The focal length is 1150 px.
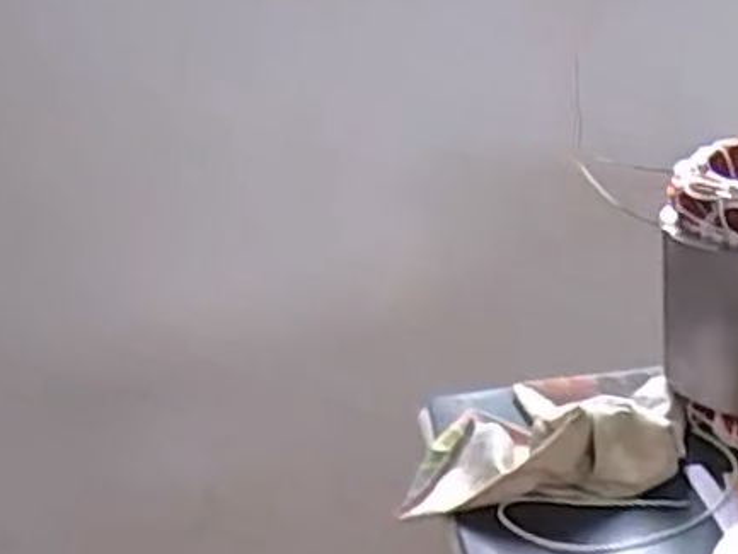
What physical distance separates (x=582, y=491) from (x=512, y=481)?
42 millimetres

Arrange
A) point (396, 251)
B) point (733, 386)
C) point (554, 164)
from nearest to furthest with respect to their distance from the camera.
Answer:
point (733, 386)
point (554, 164)
point (396, 251)

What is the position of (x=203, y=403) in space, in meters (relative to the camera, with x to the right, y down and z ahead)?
(-0.189, 0.146, 1.354)

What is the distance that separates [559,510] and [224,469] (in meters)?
0.736

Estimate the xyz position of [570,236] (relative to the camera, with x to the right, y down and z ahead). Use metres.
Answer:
(0.186, -0.038, 1.050)

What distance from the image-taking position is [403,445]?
46.15 inches

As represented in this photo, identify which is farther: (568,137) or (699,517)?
(568,137)

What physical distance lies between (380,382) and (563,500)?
53.4 cm

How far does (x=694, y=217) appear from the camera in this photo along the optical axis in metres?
0.643

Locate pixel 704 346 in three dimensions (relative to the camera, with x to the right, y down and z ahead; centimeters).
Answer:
(20.5, 4.3, 68.7)

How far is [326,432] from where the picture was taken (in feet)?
4.021

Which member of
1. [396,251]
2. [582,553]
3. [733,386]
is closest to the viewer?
[582,553]

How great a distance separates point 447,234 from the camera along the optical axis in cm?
115.9

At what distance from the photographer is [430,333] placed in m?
1.147

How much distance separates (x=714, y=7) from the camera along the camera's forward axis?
103.7 centimetres

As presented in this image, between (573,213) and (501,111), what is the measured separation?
5.02 inches

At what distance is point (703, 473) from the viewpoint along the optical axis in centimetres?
65.2

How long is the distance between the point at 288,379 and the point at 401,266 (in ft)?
0.603

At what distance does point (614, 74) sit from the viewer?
1040mm

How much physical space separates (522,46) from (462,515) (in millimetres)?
553

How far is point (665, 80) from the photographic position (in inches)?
40.44

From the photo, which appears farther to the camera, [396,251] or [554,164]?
[396,251]

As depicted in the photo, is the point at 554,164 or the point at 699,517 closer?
the point at 699,517
